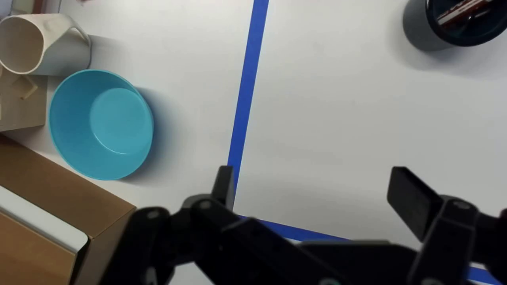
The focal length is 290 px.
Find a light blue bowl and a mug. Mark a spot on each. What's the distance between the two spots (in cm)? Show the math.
Light blue bowl: pixel (101, 118), depth: about 50.8 cm
Mug: pixel (46, 52), depth: about 40.8 cm
Gap across the image: about 8.6 cm
Depth gap = 50.8 - 40.8 = 10.0 cm
Straight-line distance = sqrt(gap across the image^2 + depth gap^2) = sqrt(8.6^2 + 10.0^2) = 13.2 cm
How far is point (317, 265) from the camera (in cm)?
7.5
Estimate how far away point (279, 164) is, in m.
0.491
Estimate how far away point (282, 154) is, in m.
0.487
